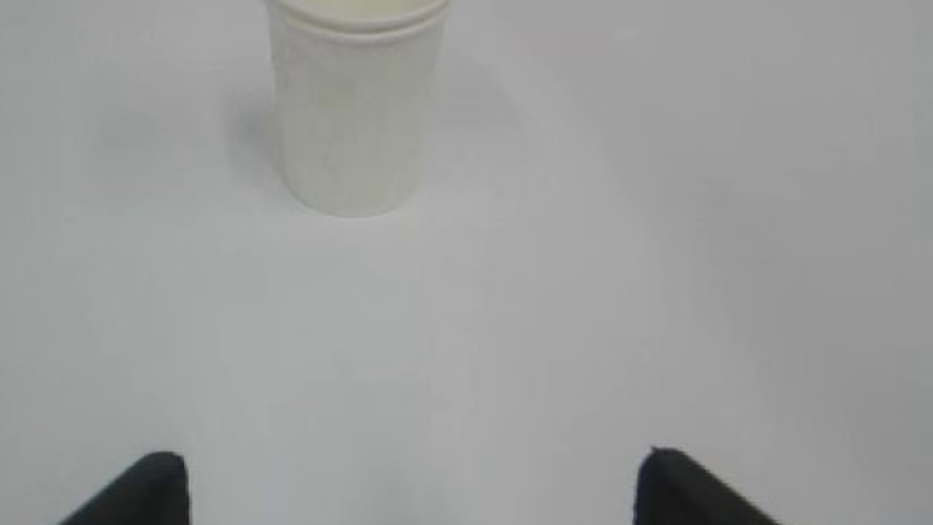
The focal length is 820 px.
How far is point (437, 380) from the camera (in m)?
0.259
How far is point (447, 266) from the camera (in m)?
0.298
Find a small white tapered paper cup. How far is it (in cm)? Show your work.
Location: (355, 62)
Edges: (273, 69), (433, 69)
Size in the image = 433 - 273 = 160 px
Actual size ~ 5.4 cm
Distance = focal length * actual size / size in the image = 820 * 5.4 / 160 = 27.7 cm
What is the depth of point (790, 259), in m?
0.312
